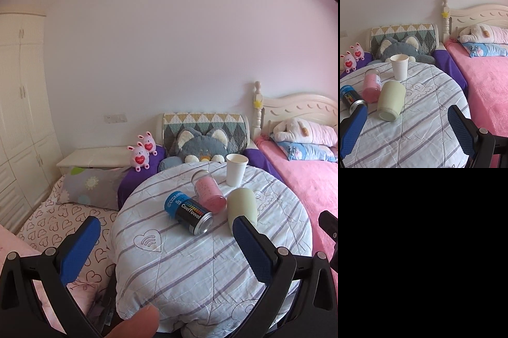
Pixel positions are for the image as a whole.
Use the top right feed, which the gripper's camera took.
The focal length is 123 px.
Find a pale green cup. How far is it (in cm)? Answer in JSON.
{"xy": [391, 101], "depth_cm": 32.9}
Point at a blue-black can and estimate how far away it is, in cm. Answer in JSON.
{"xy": [350, 98], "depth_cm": 33.8}
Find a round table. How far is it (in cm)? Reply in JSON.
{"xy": [409, 137], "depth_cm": 28.4}
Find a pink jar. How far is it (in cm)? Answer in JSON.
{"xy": [370, 86], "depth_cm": 38.5}
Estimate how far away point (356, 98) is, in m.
0.341
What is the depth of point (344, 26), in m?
1.352
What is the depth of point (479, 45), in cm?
102.9
